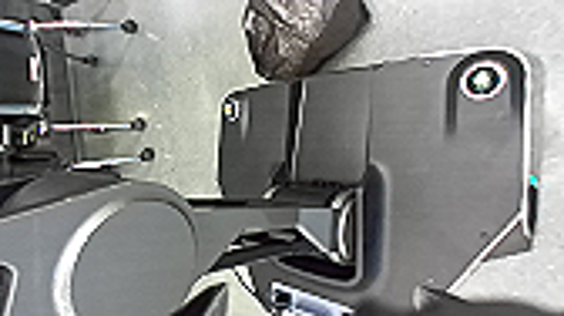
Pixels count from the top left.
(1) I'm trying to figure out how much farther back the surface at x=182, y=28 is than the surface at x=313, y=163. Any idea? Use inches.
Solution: roughly 25.8 inches
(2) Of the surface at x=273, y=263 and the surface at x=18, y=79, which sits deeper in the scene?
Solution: the surface at x=18, y=79
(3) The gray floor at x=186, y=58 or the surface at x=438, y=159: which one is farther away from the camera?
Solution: the gray floor at x=186, y=58
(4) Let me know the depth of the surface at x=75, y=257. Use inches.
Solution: roughly 8.3 inches
